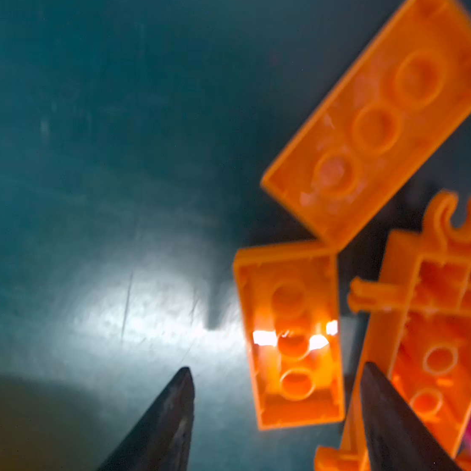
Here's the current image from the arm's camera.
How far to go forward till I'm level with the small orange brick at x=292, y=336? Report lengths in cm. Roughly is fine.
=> 1
